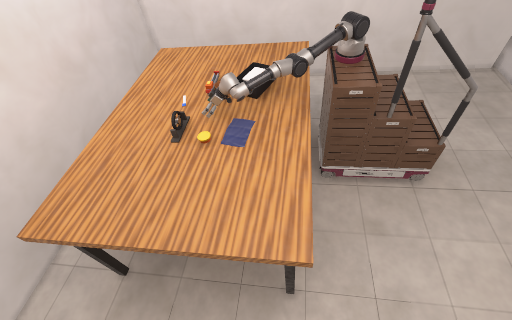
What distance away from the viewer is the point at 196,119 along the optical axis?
5.096 ft

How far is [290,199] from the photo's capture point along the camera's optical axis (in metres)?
1.11

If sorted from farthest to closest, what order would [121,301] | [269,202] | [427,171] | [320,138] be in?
[320,138], [427,171], [121,301], [269,202]

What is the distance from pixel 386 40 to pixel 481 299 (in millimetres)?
2427

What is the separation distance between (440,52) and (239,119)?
258.3cm

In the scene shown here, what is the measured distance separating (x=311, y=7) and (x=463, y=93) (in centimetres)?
175.9

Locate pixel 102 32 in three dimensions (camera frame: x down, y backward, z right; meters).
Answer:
(-1.129, -2.254, -1.359)

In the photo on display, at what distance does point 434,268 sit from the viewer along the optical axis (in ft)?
5.07

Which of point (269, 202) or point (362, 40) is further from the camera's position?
point (362, 40)

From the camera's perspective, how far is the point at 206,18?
9.089ft

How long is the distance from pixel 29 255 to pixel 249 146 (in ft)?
5.43

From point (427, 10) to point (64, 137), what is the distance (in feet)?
7.80

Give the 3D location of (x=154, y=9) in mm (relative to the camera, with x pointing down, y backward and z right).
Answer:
(-1636, -2767, -1103)

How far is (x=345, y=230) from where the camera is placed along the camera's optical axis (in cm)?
176.1

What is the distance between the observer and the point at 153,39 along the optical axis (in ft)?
9.93

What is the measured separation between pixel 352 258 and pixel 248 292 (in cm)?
69.4

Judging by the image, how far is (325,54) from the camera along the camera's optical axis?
2.91m

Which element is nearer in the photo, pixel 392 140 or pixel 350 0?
pixel 392 140

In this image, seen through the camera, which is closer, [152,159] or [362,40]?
[152,159]

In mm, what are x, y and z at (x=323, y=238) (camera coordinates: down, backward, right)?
(537, -1741, 462)

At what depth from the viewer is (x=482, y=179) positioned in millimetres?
1908

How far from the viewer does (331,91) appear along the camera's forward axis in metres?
1.50

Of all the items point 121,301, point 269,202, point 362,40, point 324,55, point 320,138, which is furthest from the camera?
point 324,55
